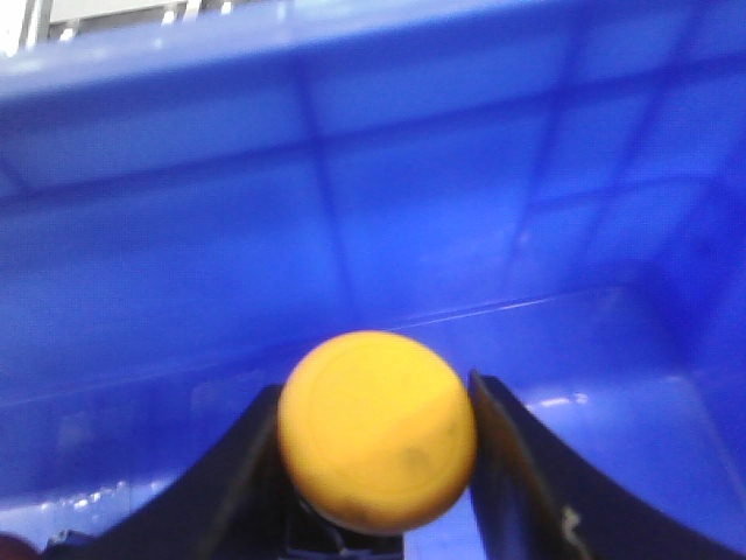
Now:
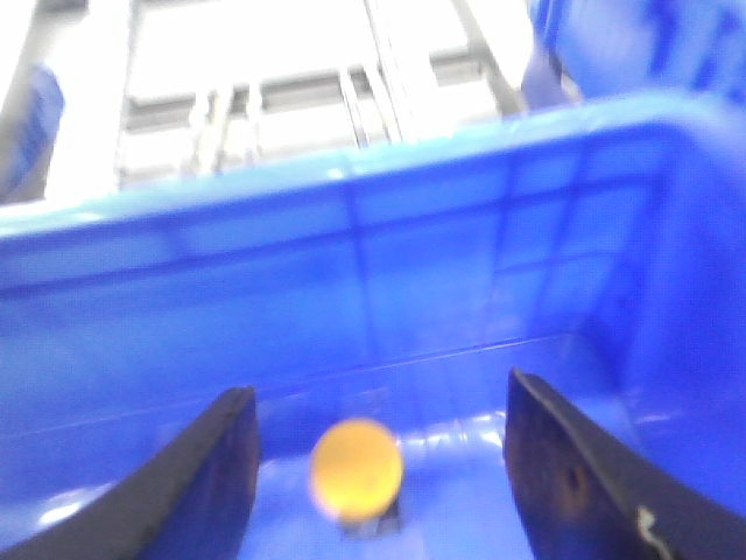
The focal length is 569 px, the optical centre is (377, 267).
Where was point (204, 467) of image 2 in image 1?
on the gripper
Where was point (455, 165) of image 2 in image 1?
[485, 21]
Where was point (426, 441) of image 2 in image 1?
hidden
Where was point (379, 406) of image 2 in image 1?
hidden
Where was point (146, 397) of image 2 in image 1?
[42, 380]
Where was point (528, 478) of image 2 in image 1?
on the gripper
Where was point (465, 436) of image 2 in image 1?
hidden
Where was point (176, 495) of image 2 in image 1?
on the gripper
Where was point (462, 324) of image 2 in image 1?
[473, 279]
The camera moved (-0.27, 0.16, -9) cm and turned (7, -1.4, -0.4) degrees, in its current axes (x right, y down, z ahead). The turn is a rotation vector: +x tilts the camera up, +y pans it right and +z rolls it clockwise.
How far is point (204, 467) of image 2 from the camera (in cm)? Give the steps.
Match in image 1: it moves with the camera, so can't triangulate
Estimated depth ≈ 8.8 cm
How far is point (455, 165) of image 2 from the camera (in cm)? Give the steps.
Match in image 1: (485, 21)
Lens distortion: small
Corrected for the turn = (485, 21) rotated by (-7, 1.4, 0.4) degrees = (496, 100)
Parallax in y = 100 - 165 = -65 px
Pixels from centre = 100 - 267 = -167 px
Depth = (focal length · move down - pixels from centre · move ahead) / parallax = (569 · 0.16 - (-167) · (-9)) / (-65) = (91.04 - 1503) / (-65) = -1411.96 / (-65) = 21.7 cm
